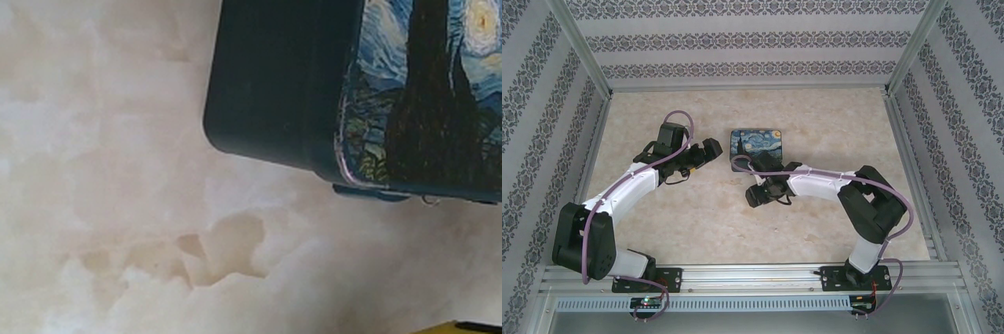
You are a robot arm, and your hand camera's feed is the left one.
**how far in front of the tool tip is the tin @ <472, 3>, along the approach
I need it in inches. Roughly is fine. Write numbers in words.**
five inches

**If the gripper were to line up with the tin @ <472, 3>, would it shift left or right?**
right

